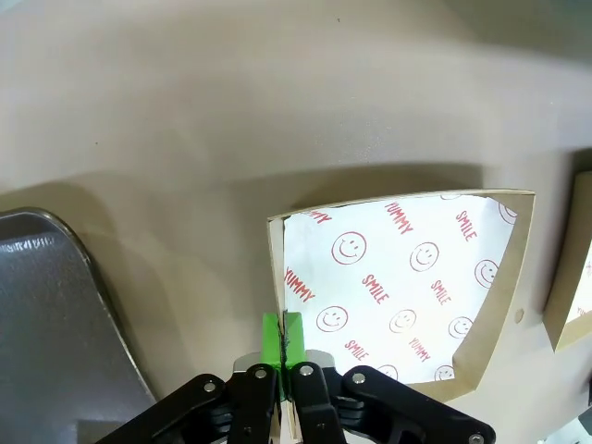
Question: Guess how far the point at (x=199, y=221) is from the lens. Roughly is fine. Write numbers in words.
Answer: Fifteen centimetres

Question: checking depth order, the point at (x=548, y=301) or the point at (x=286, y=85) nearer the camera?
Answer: The point at (x=286, y=85)

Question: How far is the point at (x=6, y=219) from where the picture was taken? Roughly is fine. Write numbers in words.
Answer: Eleven centimetres

